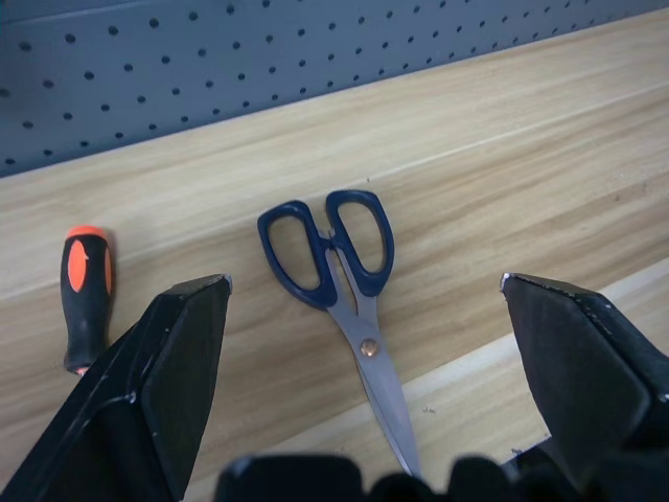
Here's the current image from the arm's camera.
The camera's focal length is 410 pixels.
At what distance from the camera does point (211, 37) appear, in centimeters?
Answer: About 27.3 centimeters.
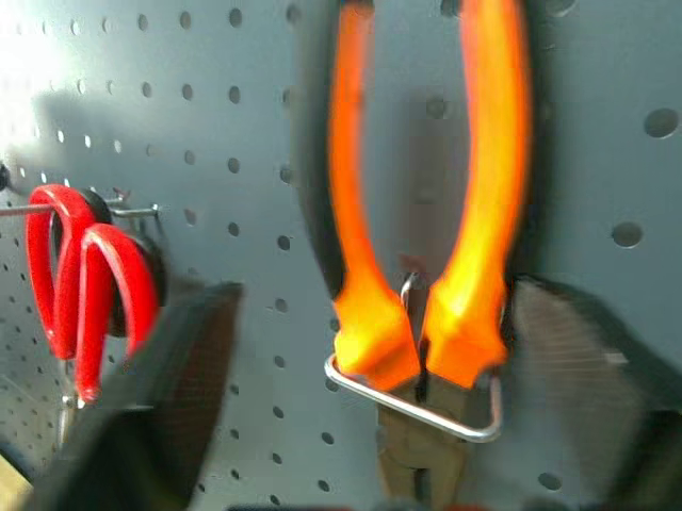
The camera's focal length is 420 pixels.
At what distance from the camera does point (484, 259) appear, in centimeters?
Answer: About 9.8 centimeters.
